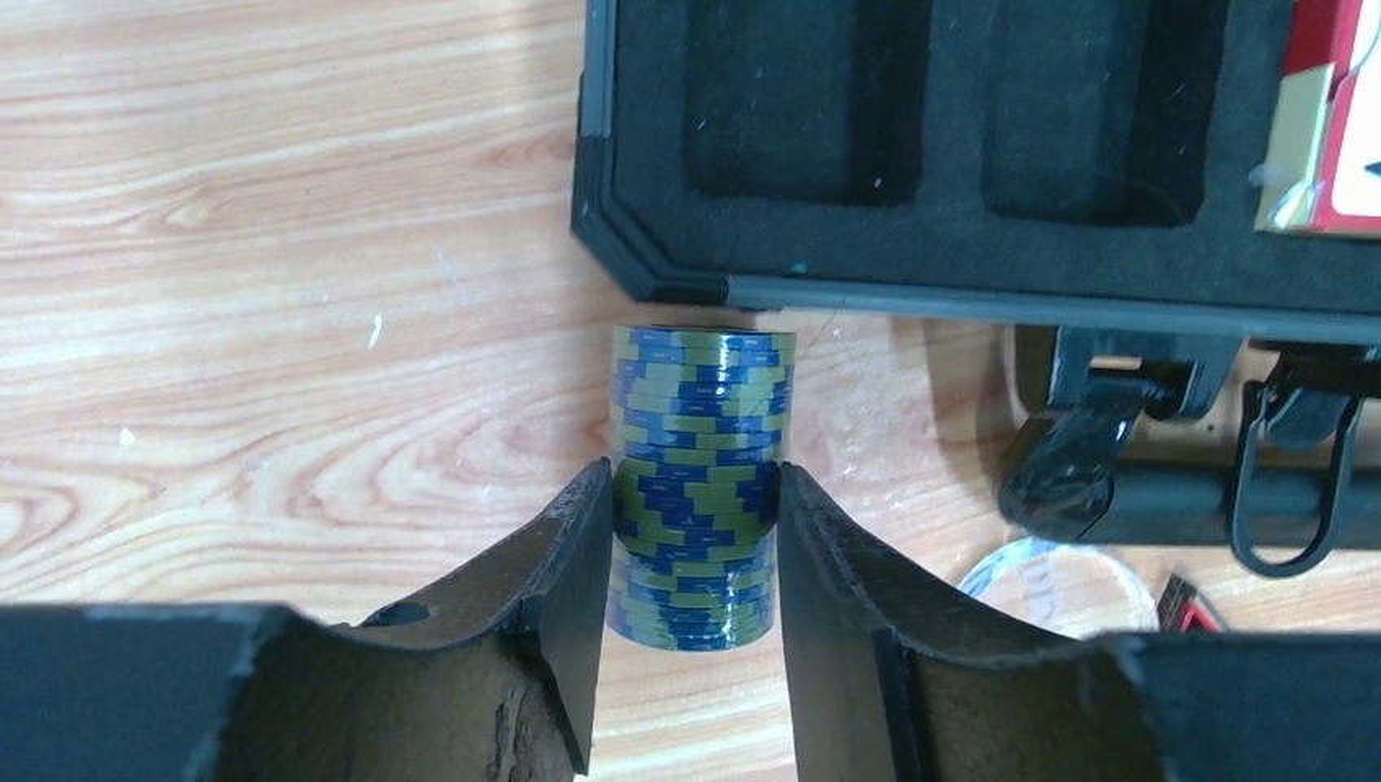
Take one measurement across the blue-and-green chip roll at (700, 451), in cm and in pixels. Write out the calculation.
Actual span ≈ 6.5 cm
Edges: (695, 652), (704, 328)
Span in the image = √((704 - 695)² + (652 - 328)²) = 324 px
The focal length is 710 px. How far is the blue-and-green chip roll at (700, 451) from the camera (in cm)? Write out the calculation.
Distance = focal length × actual span / span in the image = 710 × 6.5 / 324 = 14.2 cm
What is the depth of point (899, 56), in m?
0.127
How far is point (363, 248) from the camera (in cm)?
16.3
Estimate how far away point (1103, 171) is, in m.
0.142
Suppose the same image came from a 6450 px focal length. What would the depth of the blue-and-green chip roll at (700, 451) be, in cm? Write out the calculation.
Distance = focal length × actual span / span in the image = 6450 × 6.5 / 324 = 129.4 cm
